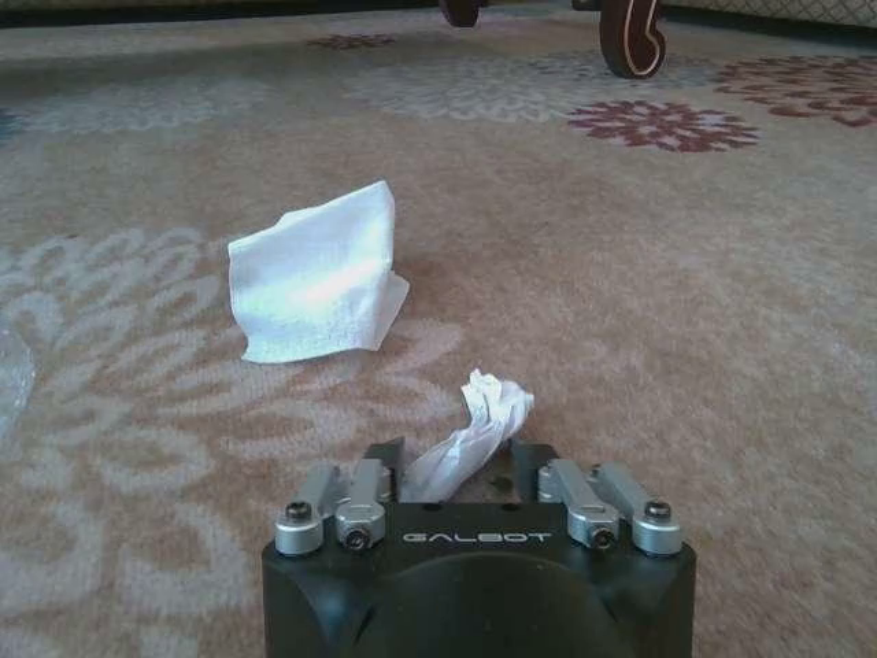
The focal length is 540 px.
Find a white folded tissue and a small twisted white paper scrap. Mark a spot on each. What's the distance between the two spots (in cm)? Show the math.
White folded tissue: at (318, 291), depth ≈ 28.5 cm
Small twisted white paper scrap: at (480, 413), depth ≈ 22.6 cm
Gap in the image plane ≈ 9.8 cm
Depth gap = 28.5 − 22.6 = 5.9 cm
Distance = √(gap in the image plane² + depth gap²) = √(9.8² + 5.9²) = 11.4 cm
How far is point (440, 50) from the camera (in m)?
1.057
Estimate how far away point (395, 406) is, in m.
0.250
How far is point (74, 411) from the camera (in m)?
0.249
